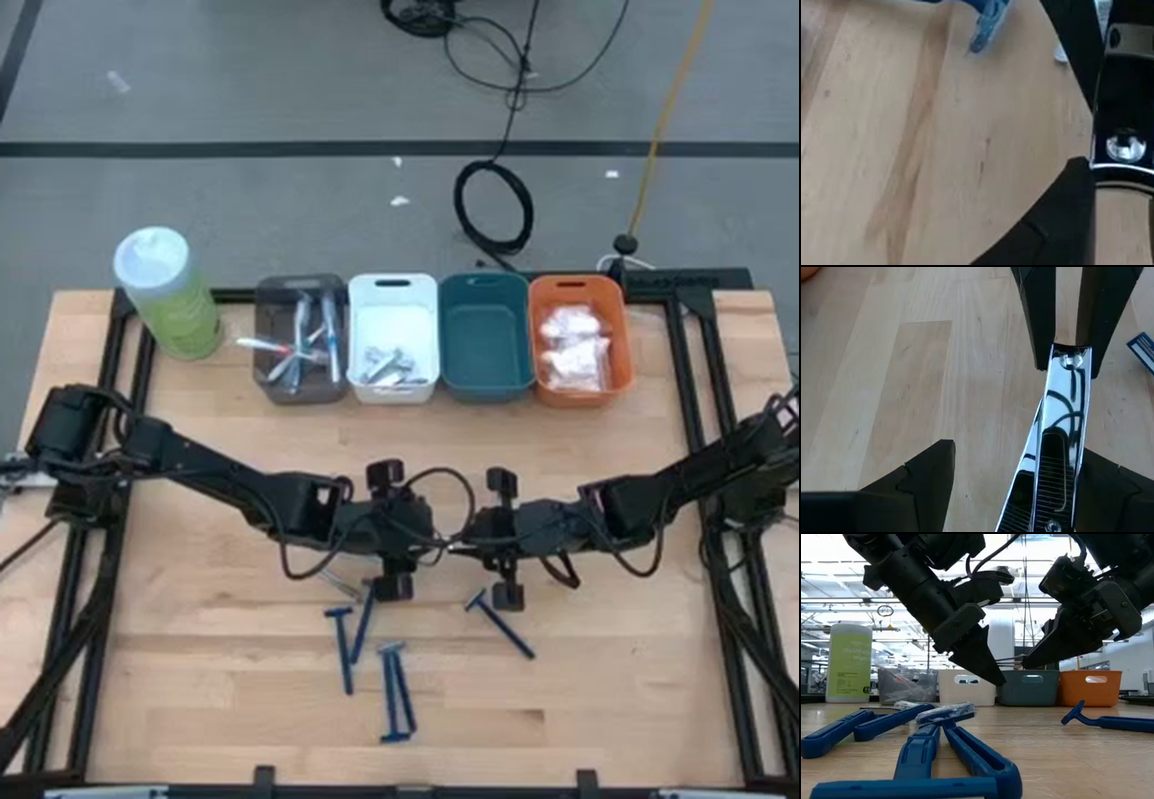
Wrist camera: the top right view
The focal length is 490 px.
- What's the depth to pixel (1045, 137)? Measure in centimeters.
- approximately 18.8 cm
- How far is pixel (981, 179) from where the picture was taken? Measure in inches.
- approximately 7.2 in
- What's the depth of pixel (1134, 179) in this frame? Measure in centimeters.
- approximately 9.5 cm
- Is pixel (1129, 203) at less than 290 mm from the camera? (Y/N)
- Y
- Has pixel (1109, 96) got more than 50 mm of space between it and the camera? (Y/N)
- Y
